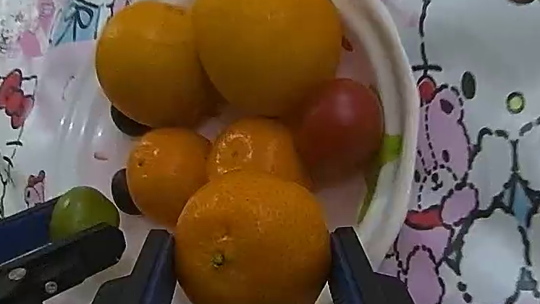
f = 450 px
Query: need distance the orange near (251, 246) to the red tomato near (339, 118)
(A) 0.101 m
(B) 0.060 m
Result: (B)
Query: Before I do anything, I need to know how wide the red tomato near (339, 118) is.
(A) 0.033 m
(B) 0.019 m
Result: (A)
Query: Give the depth of the orange near (251, 246) relative to the camera.
(A) 0.030 m
(B) 0.070 m
(C) 0.106 m
(D) 0.046 m
Result: (C)
